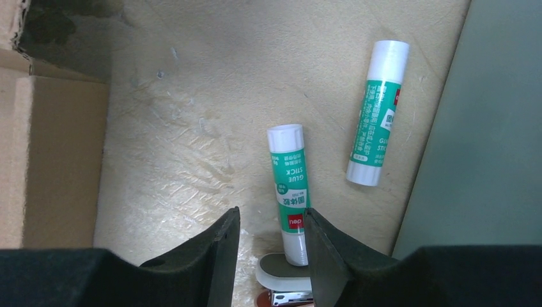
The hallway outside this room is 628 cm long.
**Question:** Tell me the width of the green-and-white glue stick @ [291, 185] in the real world. Tell me briefly.
**Answer:** Maybe 0.018 meters.

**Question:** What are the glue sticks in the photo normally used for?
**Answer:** Sticking paper together

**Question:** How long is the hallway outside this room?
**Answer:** The hallway is 628 cm long.

**Question:** how long is the green-and-white glue stick @ [291, 185]
Tell me briefly.
**Answer:** 0.083 meters or so.

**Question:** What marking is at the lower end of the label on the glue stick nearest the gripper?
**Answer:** There is a red patch with pale lettering on it.

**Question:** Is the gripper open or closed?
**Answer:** Open

